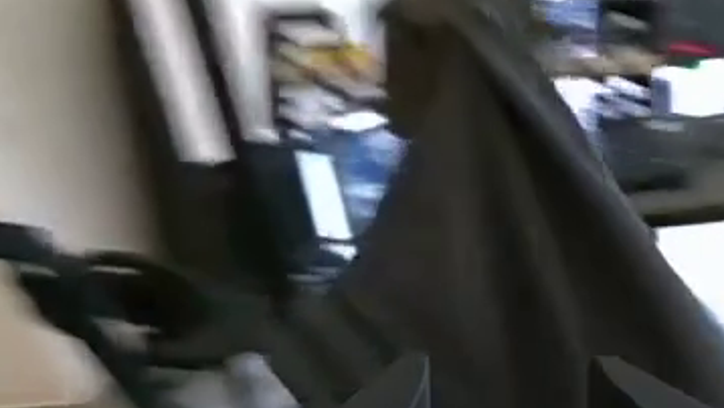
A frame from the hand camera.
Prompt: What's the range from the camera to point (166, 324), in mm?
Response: 1787 mm

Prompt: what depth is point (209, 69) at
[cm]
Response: 303.8 cm

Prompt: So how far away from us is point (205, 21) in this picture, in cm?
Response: 295.5 cm

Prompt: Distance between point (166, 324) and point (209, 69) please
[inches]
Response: 60.9 in

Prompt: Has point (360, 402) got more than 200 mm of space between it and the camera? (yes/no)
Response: no

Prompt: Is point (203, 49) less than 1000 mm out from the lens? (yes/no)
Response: no

